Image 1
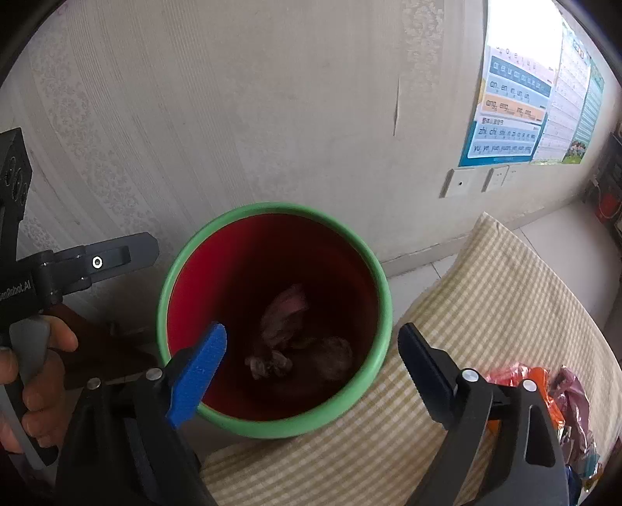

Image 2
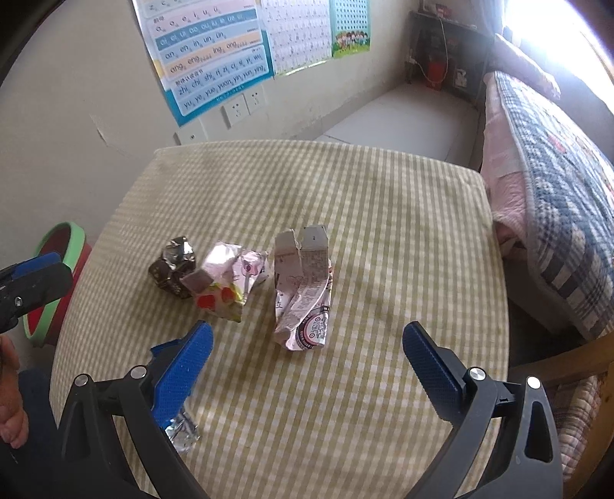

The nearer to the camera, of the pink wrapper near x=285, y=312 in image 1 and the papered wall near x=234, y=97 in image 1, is the papered wall.
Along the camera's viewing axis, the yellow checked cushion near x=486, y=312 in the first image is 205 millimetres out.
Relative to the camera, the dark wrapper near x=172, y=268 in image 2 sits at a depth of 178 millimetres.
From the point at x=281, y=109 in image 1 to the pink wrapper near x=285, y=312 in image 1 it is 289 millimetres.
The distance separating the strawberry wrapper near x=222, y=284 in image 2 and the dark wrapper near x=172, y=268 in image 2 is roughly 54 millimetres.
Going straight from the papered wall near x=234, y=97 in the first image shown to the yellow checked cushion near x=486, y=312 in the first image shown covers 396 millimetres.
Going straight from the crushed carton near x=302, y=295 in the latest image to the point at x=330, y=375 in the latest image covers 66 millimetres.
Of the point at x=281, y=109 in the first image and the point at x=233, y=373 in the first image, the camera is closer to the point at x=281, y=109 in the first image.
